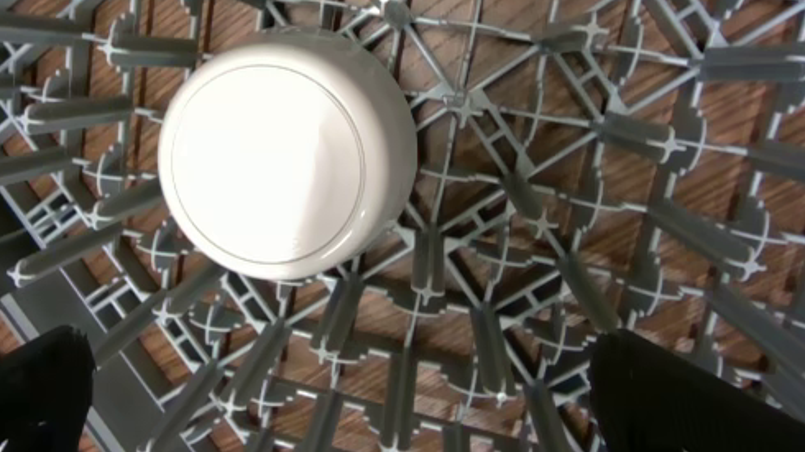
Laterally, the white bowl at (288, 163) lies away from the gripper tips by 2 cm left.
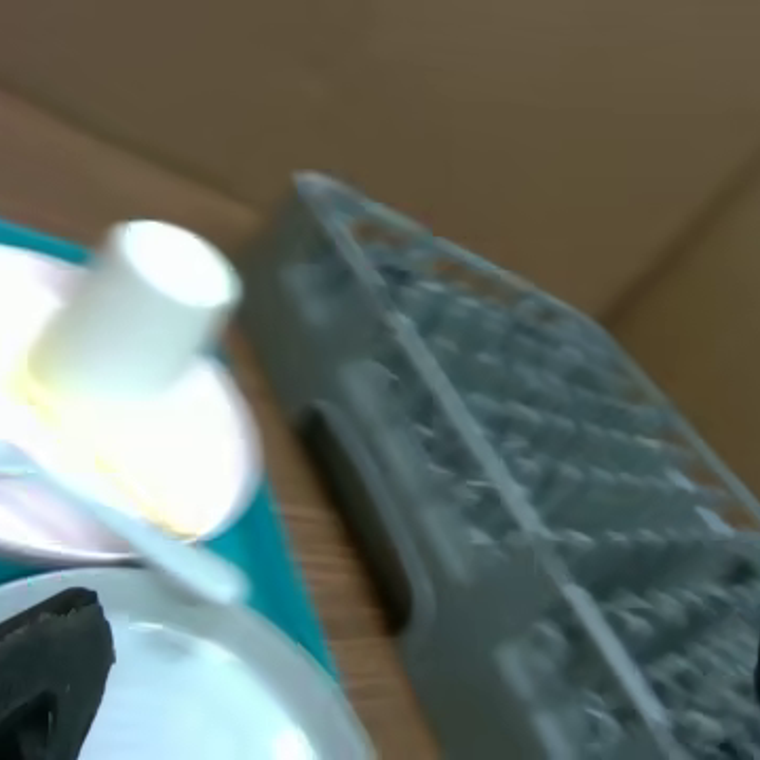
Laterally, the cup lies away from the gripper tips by 12 cm left.
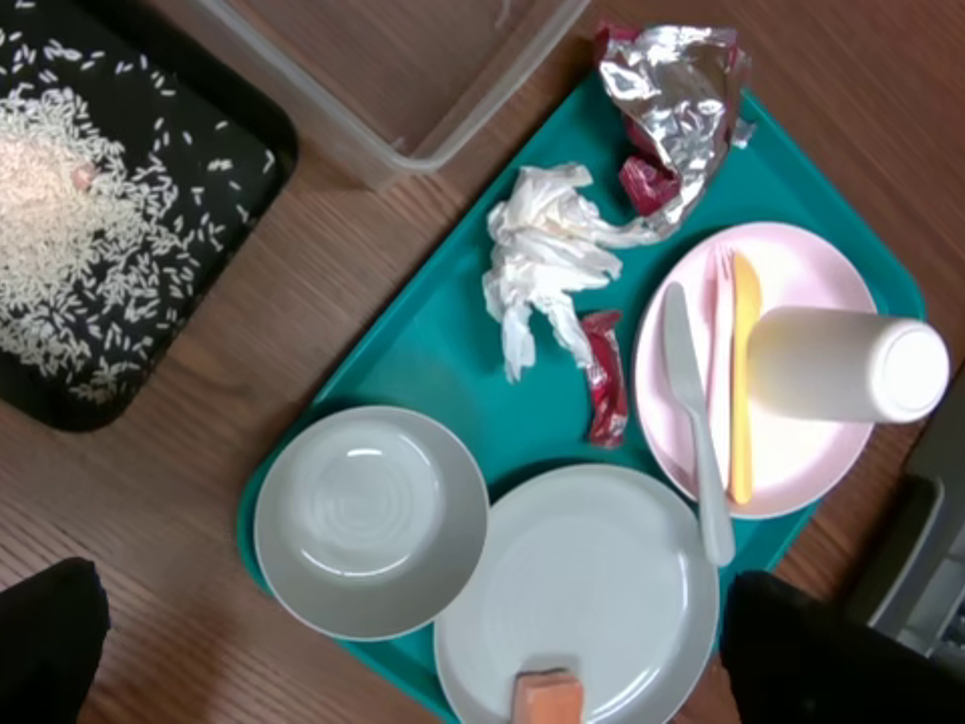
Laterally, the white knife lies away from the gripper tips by 18 cm right.
